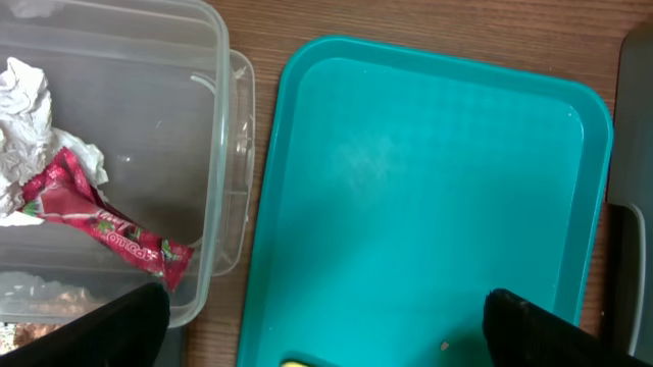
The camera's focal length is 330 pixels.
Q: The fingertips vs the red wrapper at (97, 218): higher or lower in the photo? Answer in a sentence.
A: In the photo, the fingertips appear lower than the red wrapper at (97, 218).
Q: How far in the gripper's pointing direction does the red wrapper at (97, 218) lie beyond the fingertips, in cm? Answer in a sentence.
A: Projected onto the approach axis, the distance from the fingertips to the red wrapper at (97, 218) comes to 11.3 cm.
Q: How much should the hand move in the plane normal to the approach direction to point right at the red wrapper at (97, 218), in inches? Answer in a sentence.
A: It's 5.9 in left and 1.7 in down in the gripper's frame.
